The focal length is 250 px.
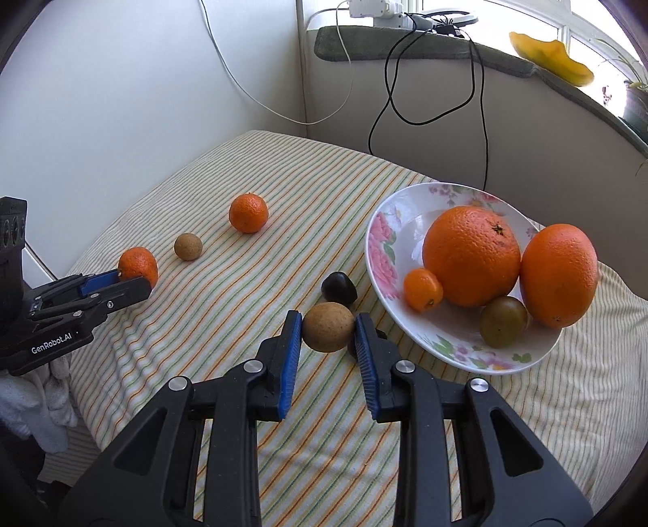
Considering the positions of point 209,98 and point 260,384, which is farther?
point 209,98

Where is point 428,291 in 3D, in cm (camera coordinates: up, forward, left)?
(-2.0, 13.1, -5.7)

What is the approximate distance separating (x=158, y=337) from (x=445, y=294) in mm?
209

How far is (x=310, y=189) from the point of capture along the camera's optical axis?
0.263 metres

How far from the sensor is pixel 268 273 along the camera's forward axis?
19.5cm

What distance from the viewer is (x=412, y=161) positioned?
45.4 centimetres

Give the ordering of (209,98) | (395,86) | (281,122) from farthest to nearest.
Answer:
(281,122) > (395,86) > (209,98)

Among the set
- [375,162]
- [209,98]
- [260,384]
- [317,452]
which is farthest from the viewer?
[209,98]

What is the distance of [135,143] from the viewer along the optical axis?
0.251 m

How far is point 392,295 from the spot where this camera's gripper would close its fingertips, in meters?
0.043

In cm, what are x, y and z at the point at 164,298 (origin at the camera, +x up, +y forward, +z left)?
(-3.6, 17.8, 13.7)

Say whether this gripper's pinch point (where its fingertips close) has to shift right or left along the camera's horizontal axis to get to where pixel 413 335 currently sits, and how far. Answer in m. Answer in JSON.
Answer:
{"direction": "right", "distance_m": 0.045}

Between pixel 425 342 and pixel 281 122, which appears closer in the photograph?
pixel 425 342

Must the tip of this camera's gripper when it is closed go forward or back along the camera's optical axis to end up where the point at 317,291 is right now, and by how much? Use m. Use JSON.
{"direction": "forward", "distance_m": 0.052}

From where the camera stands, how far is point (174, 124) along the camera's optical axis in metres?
0.291

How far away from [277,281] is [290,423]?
10.5cm

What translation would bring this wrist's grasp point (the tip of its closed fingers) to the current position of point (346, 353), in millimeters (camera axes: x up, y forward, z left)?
(-25, 19, -12)

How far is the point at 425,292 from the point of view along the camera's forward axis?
0.430ft

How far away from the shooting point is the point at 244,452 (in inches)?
1.67

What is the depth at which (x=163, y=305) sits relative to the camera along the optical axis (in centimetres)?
17.4

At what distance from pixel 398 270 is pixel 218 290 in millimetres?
136

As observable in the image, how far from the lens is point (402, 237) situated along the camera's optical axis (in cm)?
18.7

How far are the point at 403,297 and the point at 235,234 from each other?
16.3 cm

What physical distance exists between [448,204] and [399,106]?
0.951ft

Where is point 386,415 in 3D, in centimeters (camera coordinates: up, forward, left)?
(-4.9, 6.3, -1.9)

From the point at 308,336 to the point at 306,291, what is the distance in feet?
0.232

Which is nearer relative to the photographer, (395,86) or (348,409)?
(348,409)
